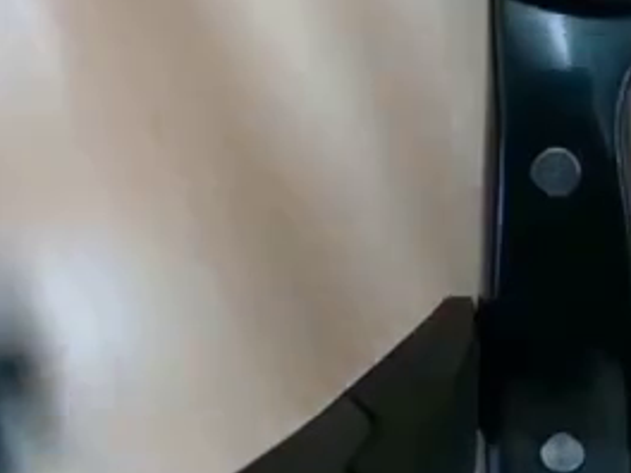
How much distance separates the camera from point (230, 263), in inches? Around 5.1 in
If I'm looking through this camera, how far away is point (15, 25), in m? Around 0.137 m
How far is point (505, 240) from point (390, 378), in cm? Around 2.6 cm
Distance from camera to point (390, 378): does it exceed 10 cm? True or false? False
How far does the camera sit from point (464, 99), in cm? Around 10.8 cm
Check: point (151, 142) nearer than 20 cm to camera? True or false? True
